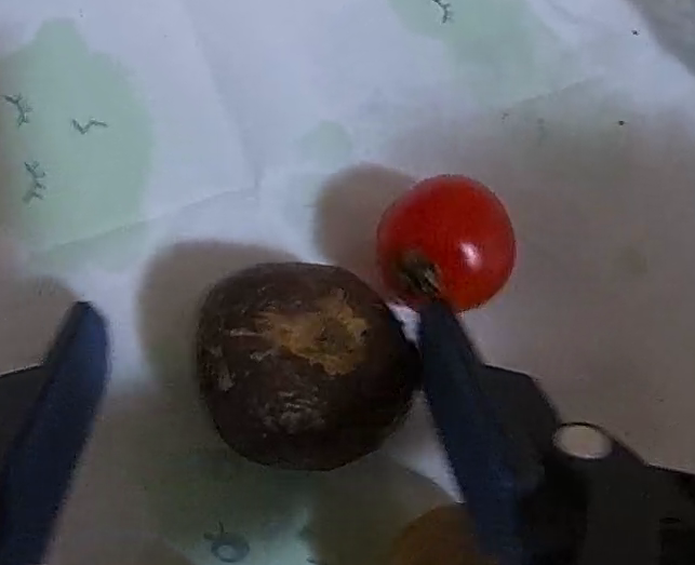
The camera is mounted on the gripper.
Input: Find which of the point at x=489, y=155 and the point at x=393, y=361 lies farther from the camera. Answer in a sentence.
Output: The point at x=489, y=155 is the more distant one.
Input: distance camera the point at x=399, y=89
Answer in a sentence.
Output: Its depth is about 6.6 inches.
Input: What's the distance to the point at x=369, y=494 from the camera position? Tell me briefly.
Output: Maybe 5.0 inches.
